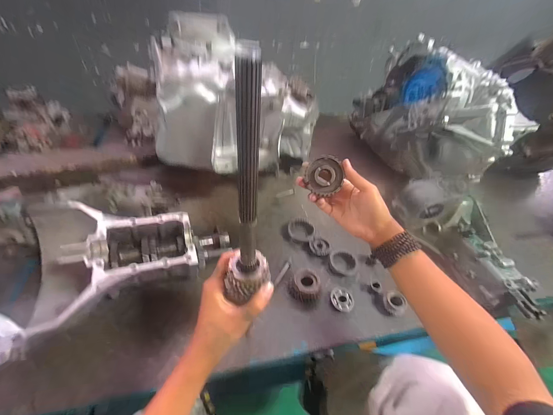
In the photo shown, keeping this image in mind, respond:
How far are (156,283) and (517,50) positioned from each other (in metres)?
1.314

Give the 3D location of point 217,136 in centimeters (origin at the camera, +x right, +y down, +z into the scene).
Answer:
(-14.5, -17.3, 58.2)

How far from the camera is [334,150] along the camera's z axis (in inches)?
48.92

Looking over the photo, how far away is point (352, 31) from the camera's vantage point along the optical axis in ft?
6.442

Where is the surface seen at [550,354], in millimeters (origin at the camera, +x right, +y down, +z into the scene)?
(811, 434, 704)

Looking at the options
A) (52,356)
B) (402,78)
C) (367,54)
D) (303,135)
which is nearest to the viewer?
(52,356)

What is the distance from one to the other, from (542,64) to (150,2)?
253.6 cm

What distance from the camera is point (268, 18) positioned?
1887mm

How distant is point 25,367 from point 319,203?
0.565m

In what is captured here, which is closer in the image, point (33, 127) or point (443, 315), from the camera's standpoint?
point (443, 315)

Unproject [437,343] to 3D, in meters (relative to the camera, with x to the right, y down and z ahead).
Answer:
(0.240, 0.203, 0.354)

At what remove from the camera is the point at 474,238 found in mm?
597

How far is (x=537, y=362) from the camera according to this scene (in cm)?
73.4

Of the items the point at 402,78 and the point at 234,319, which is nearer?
the point at 234,319

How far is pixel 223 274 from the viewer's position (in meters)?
0.335

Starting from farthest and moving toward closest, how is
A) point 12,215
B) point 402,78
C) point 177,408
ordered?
1. point 402,78
2. point 12,215
3. point 177,408

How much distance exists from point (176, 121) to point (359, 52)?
211.4cm

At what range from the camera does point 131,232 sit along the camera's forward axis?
1.715 ft

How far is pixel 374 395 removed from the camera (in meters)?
0.486

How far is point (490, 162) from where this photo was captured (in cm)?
67.5

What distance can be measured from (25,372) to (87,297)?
0.161 m

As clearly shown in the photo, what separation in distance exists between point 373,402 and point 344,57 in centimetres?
237.5

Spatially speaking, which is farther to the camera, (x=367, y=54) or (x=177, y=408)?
(x=367, y=54)
